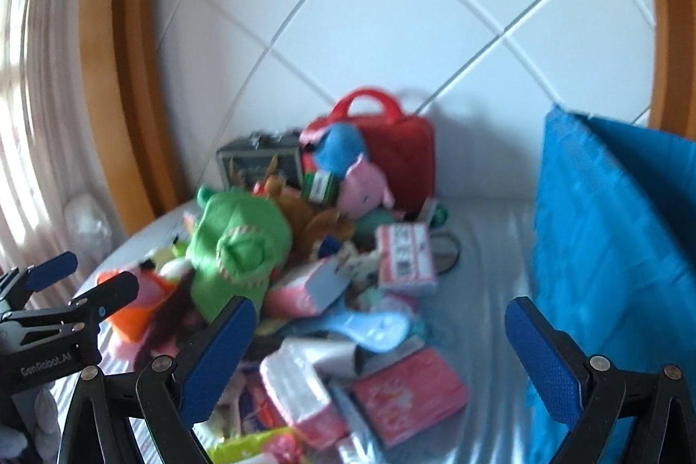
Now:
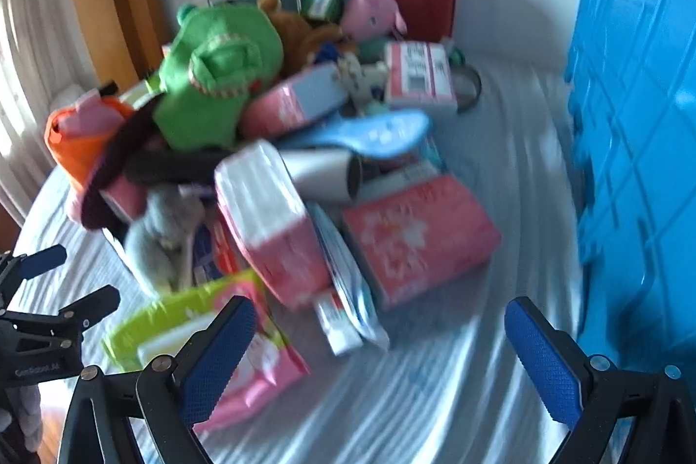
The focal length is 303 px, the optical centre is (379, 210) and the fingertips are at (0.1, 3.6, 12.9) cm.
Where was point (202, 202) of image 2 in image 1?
[243, 373]
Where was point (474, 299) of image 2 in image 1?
[454, 435]
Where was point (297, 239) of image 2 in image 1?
[325, 415]
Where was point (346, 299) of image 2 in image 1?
[359, 445]
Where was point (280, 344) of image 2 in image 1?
out of view
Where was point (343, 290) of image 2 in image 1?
[356, 440]
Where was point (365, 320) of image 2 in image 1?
[373, 457]
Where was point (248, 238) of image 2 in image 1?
[294, 418]
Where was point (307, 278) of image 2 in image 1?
[331, 433]
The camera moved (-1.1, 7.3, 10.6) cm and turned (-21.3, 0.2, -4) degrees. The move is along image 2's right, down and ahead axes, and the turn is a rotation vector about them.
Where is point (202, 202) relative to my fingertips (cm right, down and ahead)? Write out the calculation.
Match in image 1: (243, 373)
Lens distortion: too large to triangulate
Depth by eye ≈ 25.9 cm
Right of the camera ≈ -17.3 cm
Down from the camera ≈ -0.7 cm
Offset = (right, down, depth) − fingertips = (-17.3, -0.7, 25.9) − (0.1, 3.6, 12.9) = (-17.4, -4.3, 13.0) cm
If I closed now, would that point be between the fingertips? no
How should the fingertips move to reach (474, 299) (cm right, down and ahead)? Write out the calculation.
Match in image 1: (454, 435)
Lens distortion: too large to triangulate
Depth by eye ≈ 25.2 cm
Right of the camera ≈ 8.4 cm
Down from the camera ≈ 8.0 cm
Offset = (right, down, depth) − fingertips = (8.4, 8.0, 25.2) − (0.1, 3.6, 12.9) = (8.3, 4.4, 12.3) cm
If I closed now, would that point be between the fingertips? no
